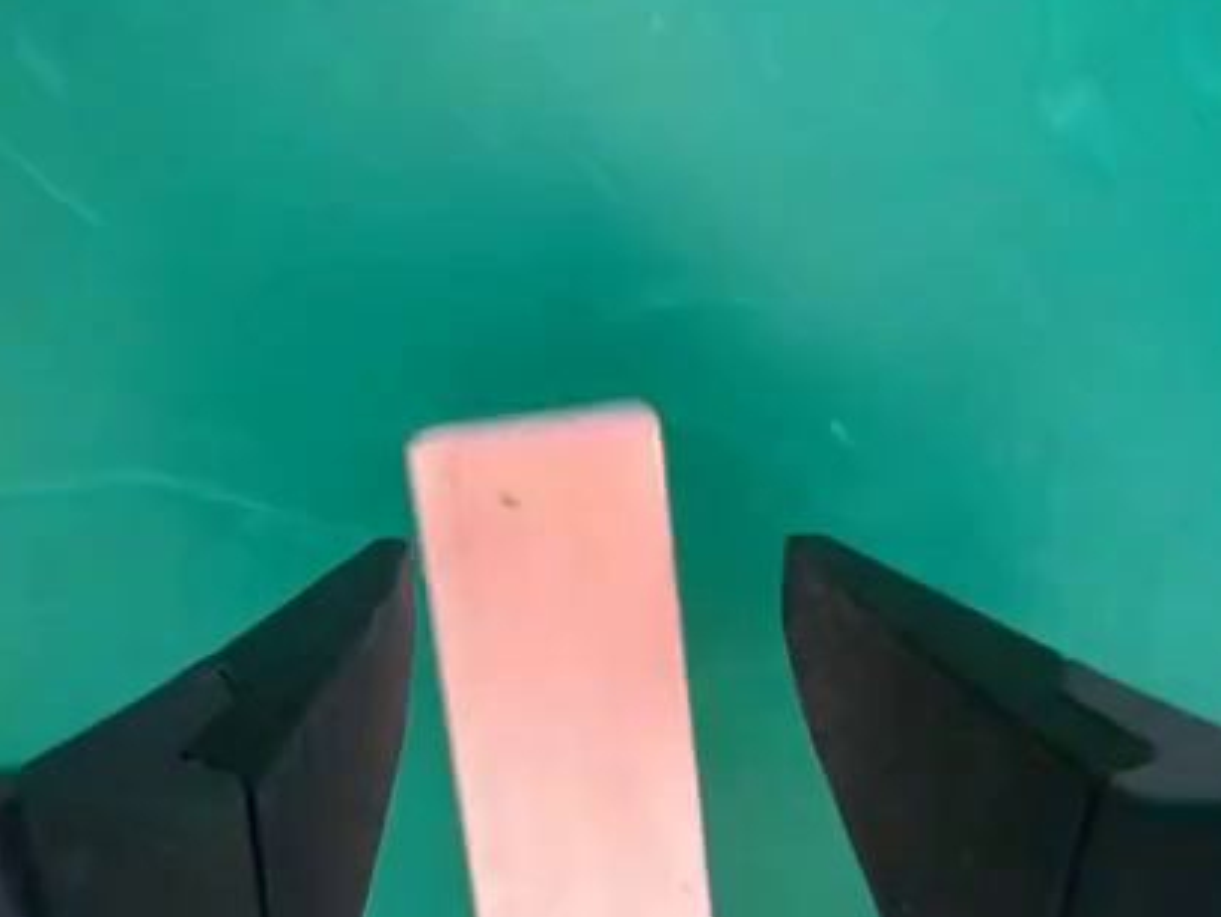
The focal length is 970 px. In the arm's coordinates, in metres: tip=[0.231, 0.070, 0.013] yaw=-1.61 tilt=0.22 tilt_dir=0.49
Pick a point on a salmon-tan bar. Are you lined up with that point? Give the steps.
Salmon-tan bar: at (558, 674)
Spot straight below the gripper: (595, 574)
Error right in the image ≈ -0.005 m
Error up in the image ≈ -0.010 m
Image right, in the arm's axes = (cos(yaw), sin(yaw)) = (cos(-1.61), sin(-1.61)) = (-0.039, -0.999)
Image up, in the arm's axes = (-sin(yaw), cos(yaw)) = (0.999, -0.039)
Move = error right × image right + error up × image up = -0.005 × (-0.039, -0.999) + (-0.010) × (0.999, -0.039) = (-0.010, 0.005) m
Target = tip + move = (0.231, 0.070) + (-0.010, 0.005) = (0.221, 0.075) m
Distance to move = √((-0.010)² + 0.005²) = 0.011 m
Lined up (within 0.02 m)? 0.011 < 0.02, so yes
